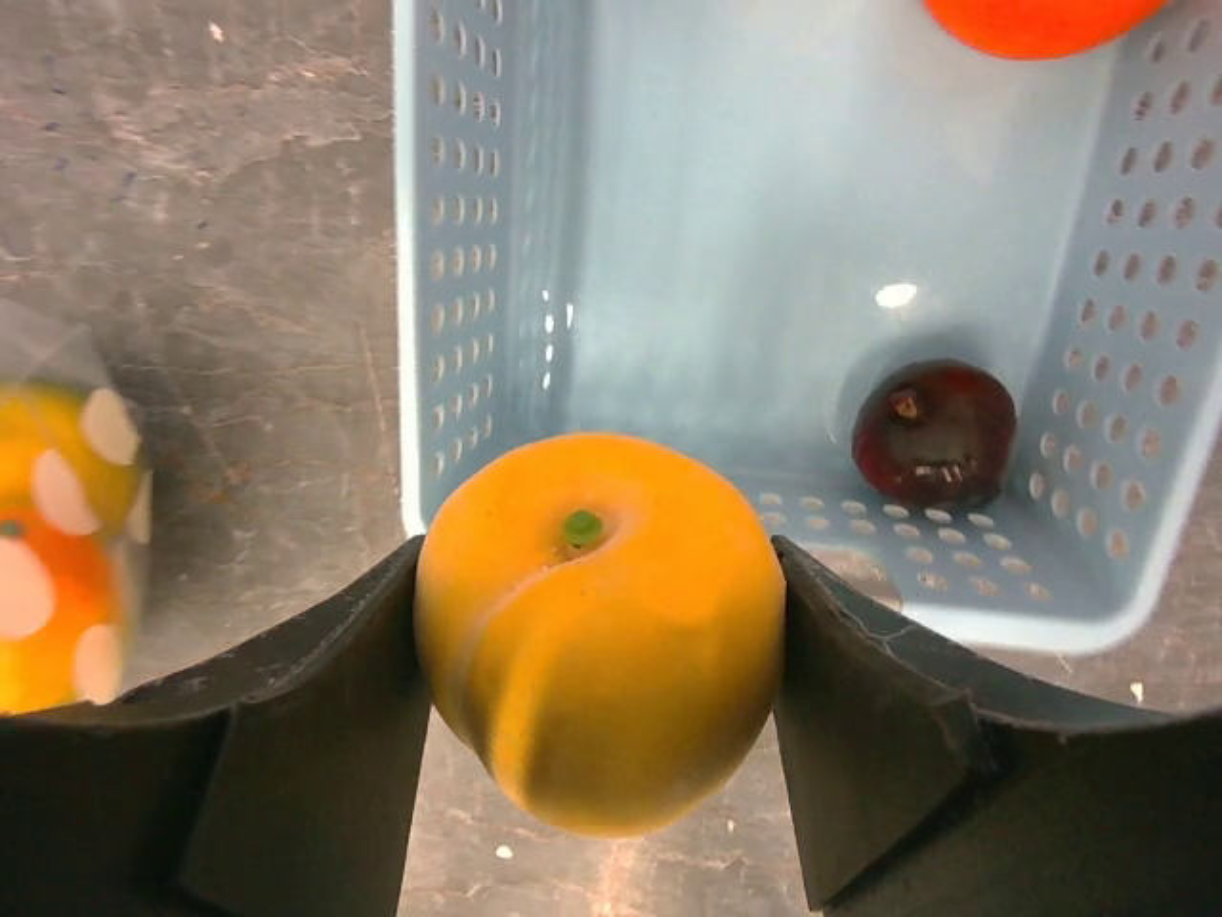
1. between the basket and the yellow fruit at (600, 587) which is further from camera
basket
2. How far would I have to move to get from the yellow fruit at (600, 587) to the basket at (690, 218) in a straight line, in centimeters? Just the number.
18.9
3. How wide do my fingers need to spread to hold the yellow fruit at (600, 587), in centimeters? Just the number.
5.5
